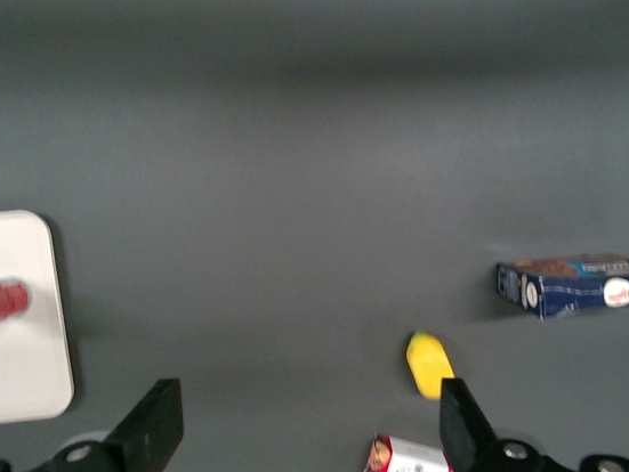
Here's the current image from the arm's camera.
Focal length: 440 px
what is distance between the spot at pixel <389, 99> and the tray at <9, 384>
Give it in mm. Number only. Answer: 607
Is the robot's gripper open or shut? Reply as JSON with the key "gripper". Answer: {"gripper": "open"}
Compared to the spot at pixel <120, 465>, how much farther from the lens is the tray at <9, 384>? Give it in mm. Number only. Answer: 474
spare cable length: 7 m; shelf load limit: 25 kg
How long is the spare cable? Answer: 7 m
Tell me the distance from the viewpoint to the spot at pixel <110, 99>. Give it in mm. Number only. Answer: 561
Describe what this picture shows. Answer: A black two-fingered gripper reaches in over a plain grey surface that has a white tray holding something red on the left, and a yellow object and some packaging on the right.
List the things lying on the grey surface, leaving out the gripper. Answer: white tray, red object, yellow object, dark blue box, red and white package
